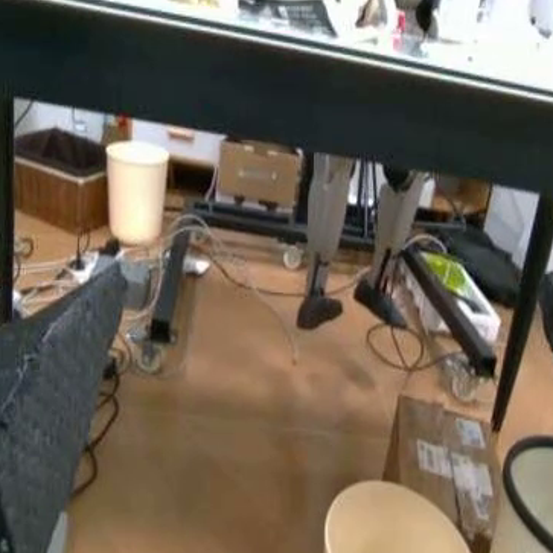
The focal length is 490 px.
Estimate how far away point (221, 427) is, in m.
1.27
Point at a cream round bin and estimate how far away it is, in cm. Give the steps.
Pixel: (136, 163)
Edge pixels: (108, 193), (165, 193)
Span in pixels = 165 − 108 = 57 px
Real span ≈ 21.6 cm
Depth = focal length × real span ÷ span in pixels = 490 × 21.6 ÷ 57 = 185.7 cm
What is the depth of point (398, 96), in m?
0.26
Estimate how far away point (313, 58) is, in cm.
25.5
